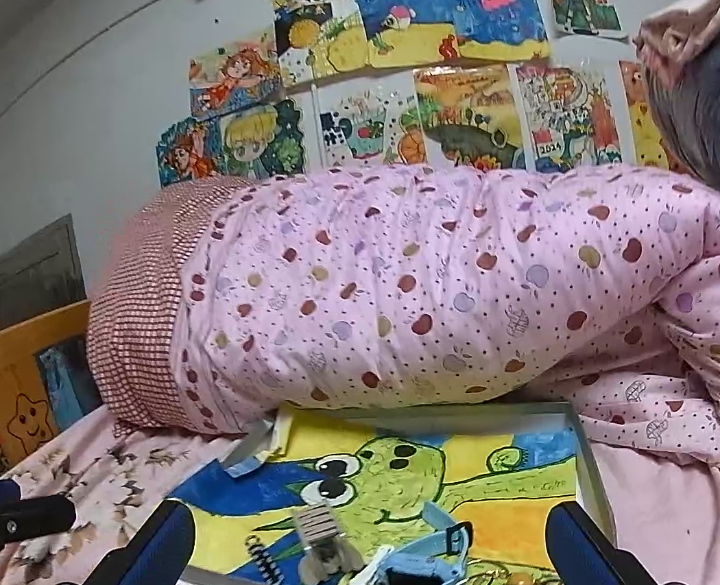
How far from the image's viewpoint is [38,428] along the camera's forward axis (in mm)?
502

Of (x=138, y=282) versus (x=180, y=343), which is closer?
(x=180, y=343)

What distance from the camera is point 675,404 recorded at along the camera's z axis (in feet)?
0.988

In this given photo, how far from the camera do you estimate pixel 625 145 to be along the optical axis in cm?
92.8

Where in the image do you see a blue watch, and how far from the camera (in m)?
(422, 568), 0.205 m

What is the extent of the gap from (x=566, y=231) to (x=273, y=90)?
3.333ft

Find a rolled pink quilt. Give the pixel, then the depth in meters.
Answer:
(446,291), 0.358 meters

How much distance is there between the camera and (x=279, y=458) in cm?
42.7

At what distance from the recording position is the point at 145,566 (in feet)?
0.228

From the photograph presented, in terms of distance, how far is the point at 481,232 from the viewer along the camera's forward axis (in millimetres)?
382

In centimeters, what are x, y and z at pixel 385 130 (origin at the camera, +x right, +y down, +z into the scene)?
(6.4, -43.0, 105.4)

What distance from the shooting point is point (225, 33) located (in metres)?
1.082

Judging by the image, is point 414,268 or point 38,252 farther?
point 38,252

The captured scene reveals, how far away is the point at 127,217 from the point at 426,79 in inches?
39.61

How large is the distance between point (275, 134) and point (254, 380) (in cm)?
87.9

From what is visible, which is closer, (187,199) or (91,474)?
(91,474)

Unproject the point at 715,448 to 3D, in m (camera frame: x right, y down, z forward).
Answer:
(0.303, 0.111, 0.244)

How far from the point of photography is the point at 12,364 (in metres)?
0.480

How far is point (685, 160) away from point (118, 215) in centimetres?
152.7
